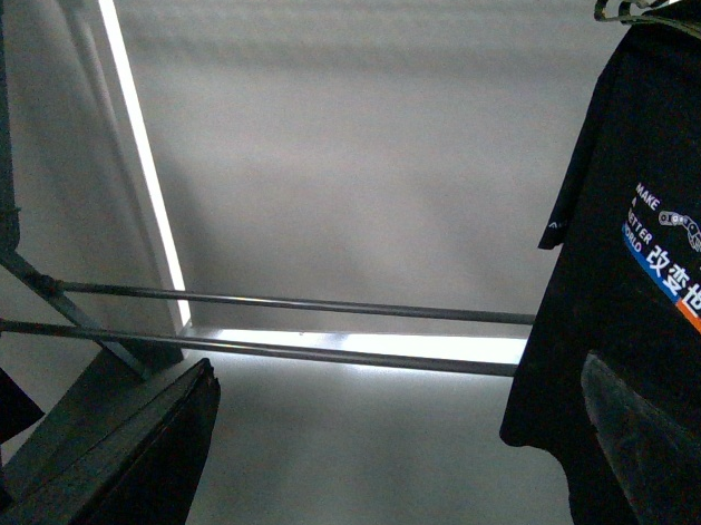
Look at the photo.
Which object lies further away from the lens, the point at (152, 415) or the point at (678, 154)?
the point at (678, 154)

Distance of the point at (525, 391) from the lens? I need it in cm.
approx. 73.4 centimeters

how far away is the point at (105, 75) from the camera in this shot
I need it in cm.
approx. 128.5 centimeters

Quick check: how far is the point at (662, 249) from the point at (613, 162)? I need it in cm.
approx. 13.6 centimeters

